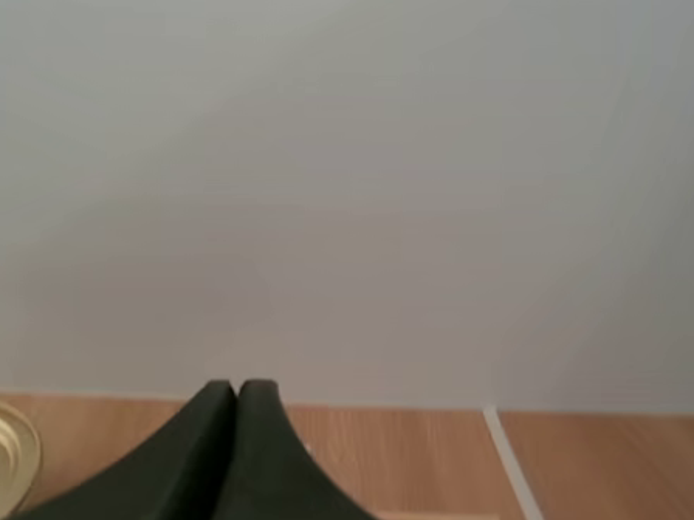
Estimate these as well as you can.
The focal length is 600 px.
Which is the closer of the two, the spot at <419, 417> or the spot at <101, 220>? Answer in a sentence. From the camera's viewpoint, the closer of the spot at <419, 417> and the spot at <101, 220> is the spot at <101, 220>.
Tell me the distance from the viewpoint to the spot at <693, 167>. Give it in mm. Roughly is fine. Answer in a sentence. From the lens, the spot at <693, 167> is about 484 mm away.
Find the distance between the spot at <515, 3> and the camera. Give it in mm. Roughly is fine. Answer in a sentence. Measured from the camera, the spot at <515, 3> is 444 mm away.
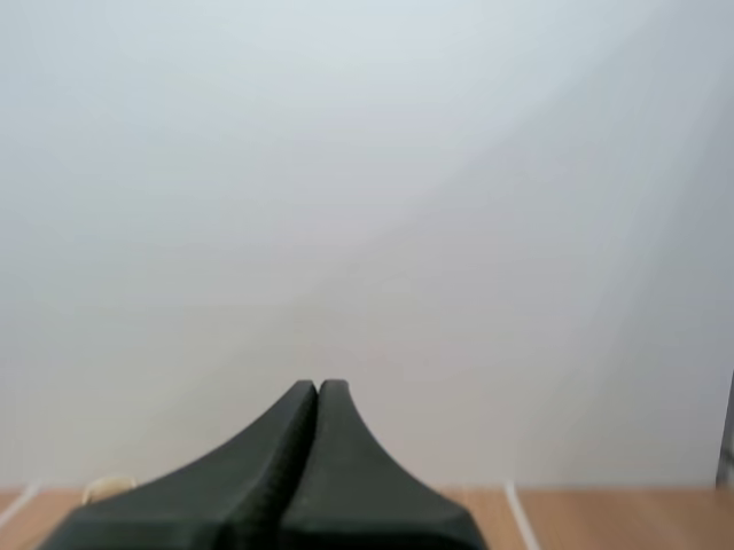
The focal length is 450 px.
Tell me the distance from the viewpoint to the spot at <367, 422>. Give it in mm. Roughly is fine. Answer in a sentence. From the lens, the spot at <367, 422> is about 541 mm away.
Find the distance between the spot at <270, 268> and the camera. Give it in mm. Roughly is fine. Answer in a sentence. Measured from the camera, the spot at <270, 268> is 499 mm away.
